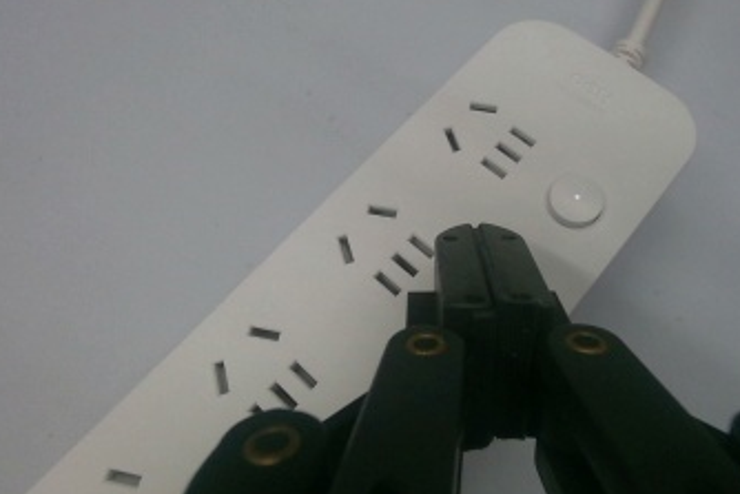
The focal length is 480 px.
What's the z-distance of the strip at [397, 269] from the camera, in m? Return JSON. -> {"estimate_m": 0.120}
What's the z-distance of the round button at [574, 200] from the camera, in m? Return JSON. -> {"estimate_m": 0.123}
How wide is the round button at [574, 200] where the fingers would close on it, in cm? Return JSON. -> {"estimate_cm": 1.4}
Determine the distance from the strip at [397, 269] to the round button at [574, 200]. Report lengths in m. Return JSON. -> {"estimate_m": 0.048}
